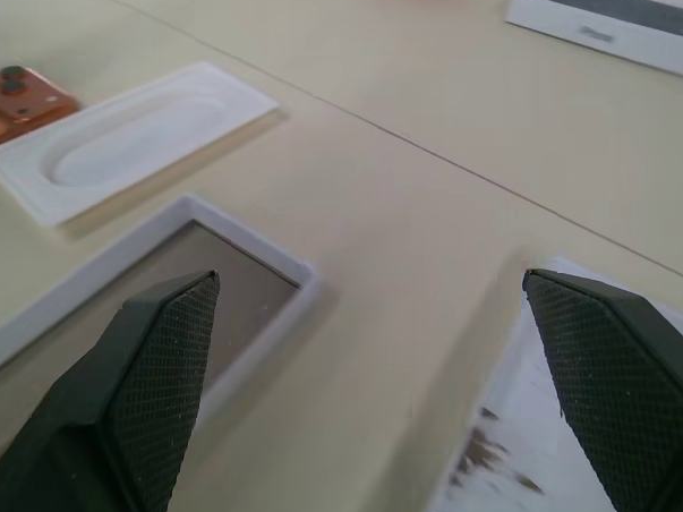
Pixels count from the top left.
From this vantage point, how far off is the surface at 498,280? 23.1cm
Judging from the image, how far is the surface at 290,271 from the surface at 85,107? 20.2cm
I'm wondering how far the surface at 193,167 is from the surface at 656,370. 25.8cm
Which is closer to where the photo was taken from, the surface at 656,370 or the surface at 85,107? The surface at 656,370
